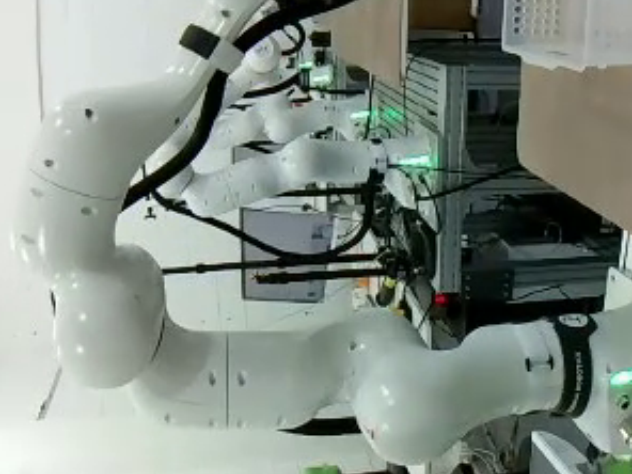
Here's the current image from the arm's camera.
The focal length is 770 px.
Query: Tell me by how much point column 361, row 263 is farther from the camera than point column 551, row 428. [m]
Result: 1.11 metres
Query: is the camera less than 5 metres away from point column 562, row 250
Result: Yes
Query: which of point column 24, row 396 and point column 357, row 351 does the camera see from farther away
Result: Point column 24, row 396
